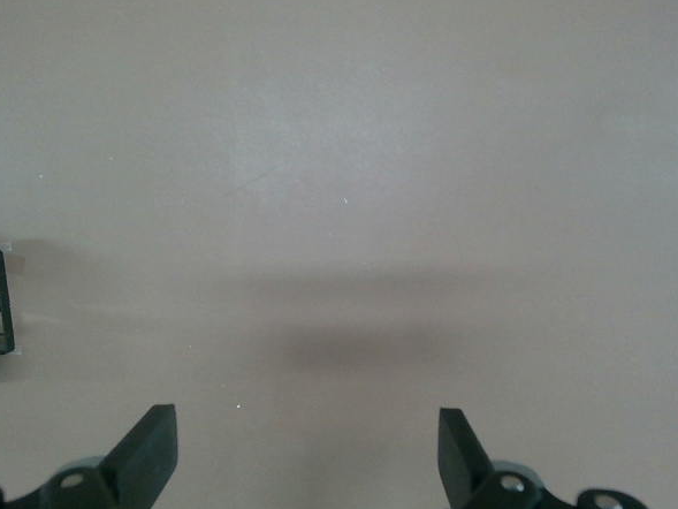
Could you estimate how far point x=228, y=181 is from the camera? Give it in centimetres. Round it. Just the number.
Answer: 54
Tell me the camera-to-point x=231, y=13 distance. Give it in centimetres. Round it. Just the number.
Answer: 51
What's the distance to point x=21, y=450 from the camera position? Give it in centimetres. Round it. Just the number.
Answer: 58
